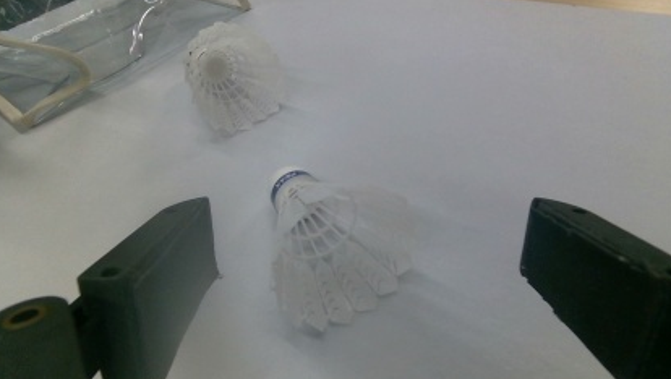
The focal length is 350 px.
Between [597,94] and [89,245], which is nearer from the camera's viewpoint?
[89,245]

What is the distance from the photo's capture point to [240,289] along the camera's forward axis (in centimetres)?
16.5

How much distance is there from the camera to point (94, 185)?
0.749 ft

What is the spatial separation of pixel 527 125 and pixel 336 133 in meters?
0.117

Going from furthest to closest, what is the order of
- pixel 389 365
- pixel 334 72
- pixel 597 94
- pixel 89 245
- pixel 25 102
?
pixel 25 102
pixel 334 72
pixel 597 94
pixel 89 245
pixel 389 365

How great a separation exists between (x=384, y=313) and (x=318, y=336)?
0.096ft

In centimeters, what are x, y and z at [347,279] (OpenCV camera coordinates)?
(0.6, 4.1, 16.1)

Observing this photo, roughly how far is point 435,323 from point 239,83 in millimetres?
214

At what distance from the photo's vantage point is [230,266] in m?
0.174

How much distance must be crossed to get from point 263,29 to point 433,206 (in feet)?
0.871

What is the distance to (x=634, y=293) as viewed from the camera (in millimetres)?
63

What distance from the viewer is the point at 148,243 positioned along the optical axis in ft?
0.232

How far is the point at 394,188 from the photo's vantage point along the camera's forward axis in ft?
0.636

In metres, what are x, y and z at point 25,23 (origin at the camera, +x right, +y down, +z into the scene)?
(-0.400, -0.214, 0.450)

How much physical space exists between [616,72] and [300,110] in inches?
8.47

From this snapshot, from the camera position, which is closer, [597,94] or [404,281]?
[404,281]

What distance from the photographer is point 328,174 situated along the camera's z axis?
8.18 inches

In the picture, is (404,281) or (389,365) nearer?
(389,365)

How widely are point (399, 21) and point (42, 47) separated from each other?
0.286m

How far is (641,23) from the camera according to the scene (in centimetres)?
26.6

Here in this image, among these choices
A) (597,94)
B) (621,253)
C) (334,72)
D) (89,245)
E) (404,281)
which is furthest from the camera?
(334,72)

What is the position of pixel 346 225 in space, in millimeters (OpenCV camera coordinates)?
(5, 18, 177)

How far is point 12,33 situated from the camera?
0.435 meters
